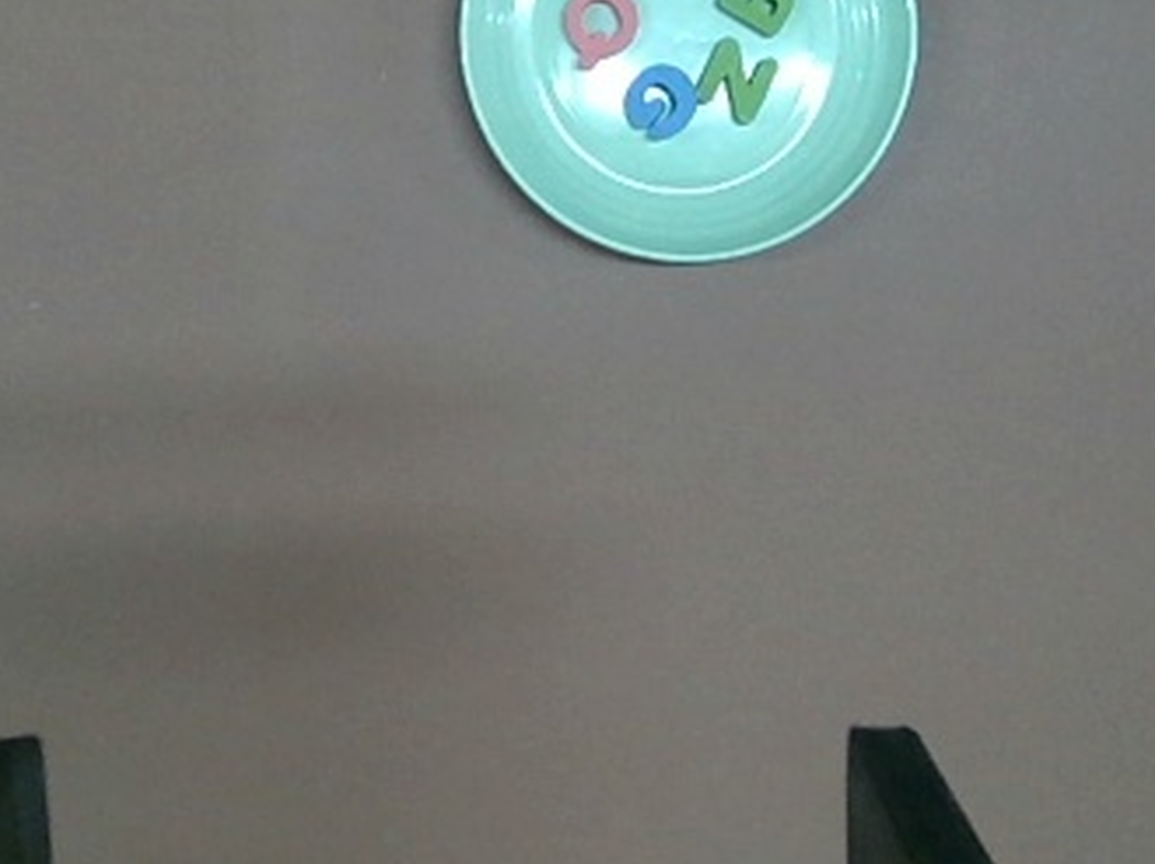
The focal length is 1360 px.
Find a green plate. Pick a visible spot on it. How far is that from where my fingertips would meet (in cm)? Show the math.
Where the fingertips would meet: pixel (447, 753), depth ~ 16.4 cm
Green plate: pixel (687, 19), depth ~ 60.1 cm
Ahead = object depth - fingertip depth = 60.1 - 16.4 = 43.7 cm
Right of the fingertips ~ 7.8 cm
Down from the fingertips ~ -16.7 cm
Straight-line distance = sqrt(ahead**2 + right**2 + down**2) = sqrt(43.7**2 + 7.8**2 + (-16.7)**2) = 47.4 cm
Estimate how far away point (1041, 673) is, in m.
0.617
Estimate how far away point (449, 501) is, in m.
0.610
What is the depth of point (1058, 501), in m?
0.615
